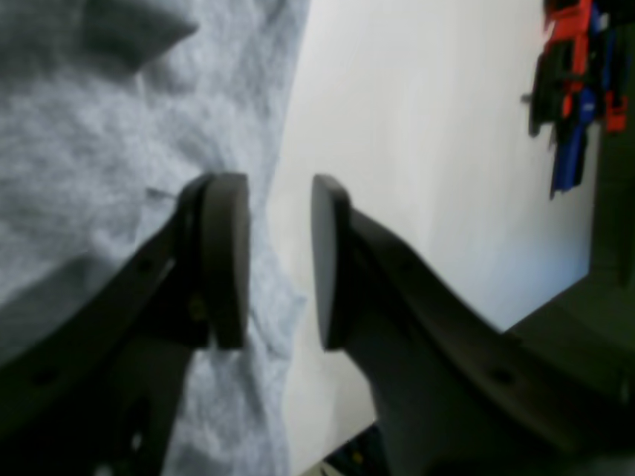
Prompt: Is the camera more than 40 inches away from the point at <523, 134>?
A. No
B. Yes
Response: A. No

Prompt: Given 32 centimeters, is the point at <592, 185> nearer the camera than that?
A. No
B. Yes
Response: A. No

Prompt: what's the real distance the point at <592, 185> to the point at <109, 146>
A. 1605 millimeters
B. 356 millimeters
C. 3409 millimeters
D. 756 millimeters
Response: D. 756 millimeters

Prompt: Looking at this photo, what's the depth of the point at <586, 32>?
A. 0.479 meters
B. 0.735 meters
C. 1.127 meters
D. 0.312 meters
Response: A. 0.479 meters

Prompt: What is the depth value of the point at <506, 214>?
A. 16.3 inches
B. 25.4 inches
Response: A. 16.3 inches

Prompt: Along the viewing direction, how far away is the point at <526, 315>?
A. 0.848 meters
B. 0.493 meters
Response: B. 0.493 meters

